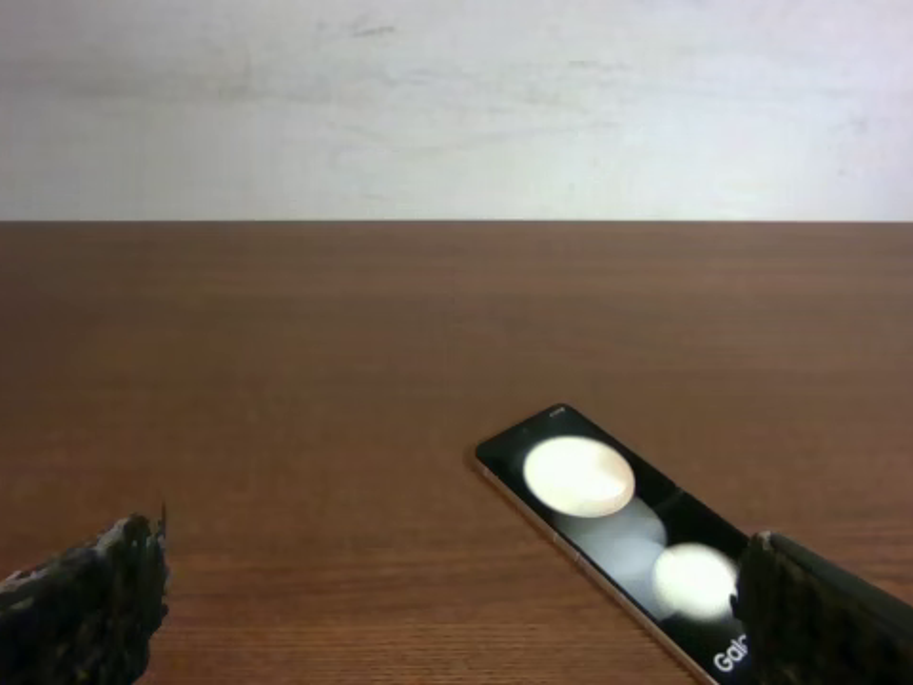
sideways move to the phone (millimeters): right 87
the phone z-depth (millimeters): 287
